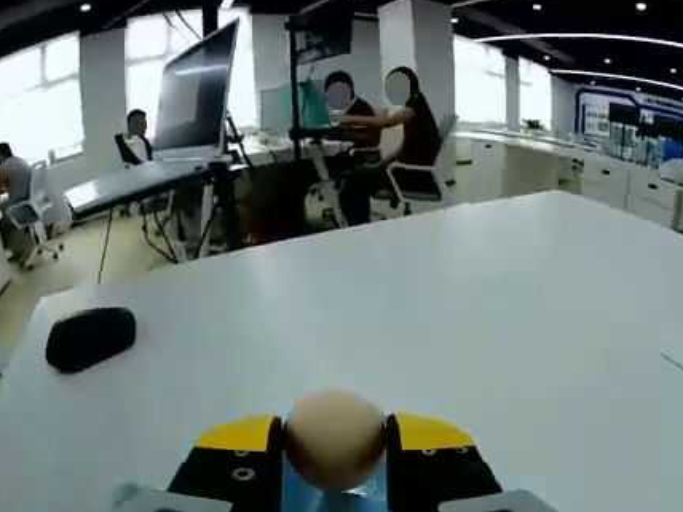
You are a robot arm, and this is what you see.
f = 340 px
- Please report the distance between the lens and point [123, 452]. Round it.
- About 15 cm.
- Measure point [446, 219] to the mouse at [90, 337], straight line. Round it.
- About 53 cm.
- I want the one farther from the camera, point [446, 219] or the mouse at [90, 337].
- Point [446, 219].
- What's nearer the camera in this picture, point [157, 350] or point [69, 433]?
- Point [69, 433].
